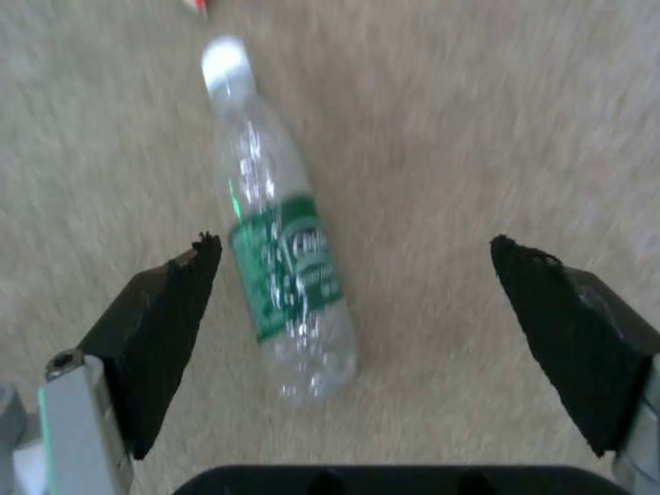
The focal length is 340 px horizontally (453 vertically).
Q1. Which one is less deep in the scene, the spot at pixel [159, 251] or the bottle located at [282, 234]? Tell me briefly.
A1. The nearer one is the bottle located at [282, 234].

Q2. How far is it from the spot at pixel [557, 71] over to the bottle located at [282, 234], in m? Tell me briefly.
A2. Straight line: 0.224 meters.

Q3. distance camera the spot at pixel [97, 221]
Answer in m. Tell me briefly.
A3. Somewhere near 0.250 meters.

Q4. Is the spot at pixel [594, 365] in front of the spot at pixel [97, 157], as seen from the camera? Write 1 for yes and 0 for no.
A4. 1

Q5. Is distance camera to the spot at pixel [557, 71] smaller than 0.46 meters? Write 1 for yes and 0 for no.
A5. 1

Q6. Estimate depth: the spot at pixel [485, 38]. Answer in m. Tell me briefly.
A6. Depth: 0.249 meters.

